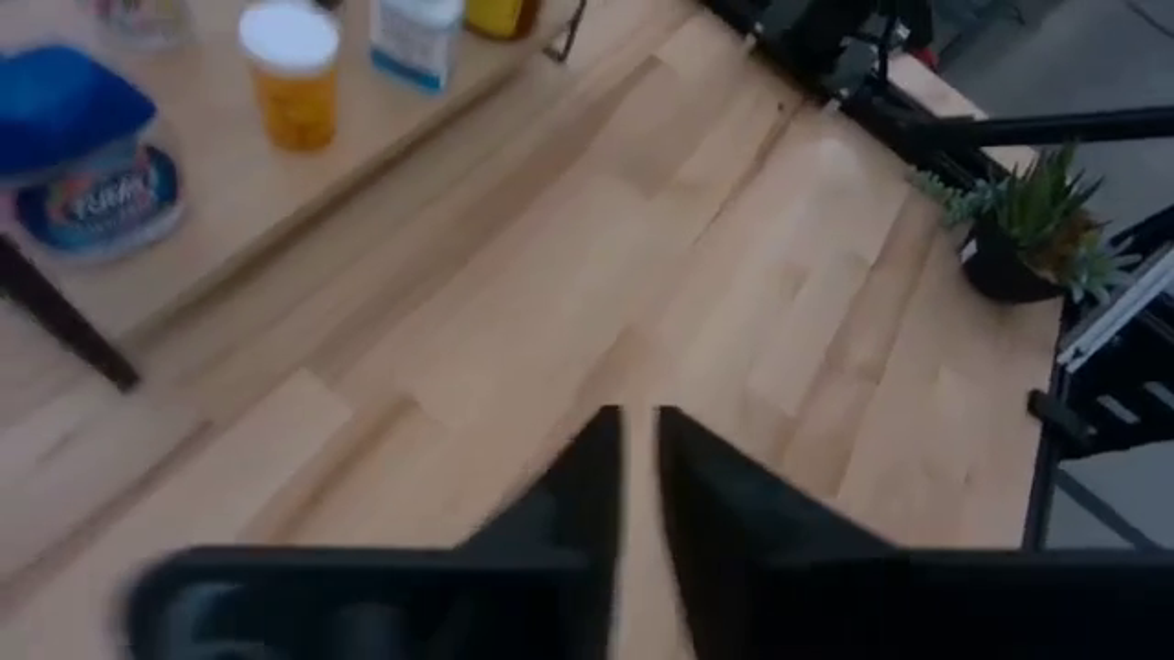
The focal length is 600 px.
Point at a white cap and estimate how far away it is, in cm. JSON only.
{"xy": [287, 33], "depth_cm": 29.1}
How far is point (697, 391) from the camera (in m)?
0.41
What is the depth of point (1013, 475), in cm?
47.5
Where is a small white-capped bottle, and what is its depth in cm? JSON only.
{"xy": [430, 61], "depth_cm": 36.6}
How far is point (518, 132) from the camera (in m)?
0.46
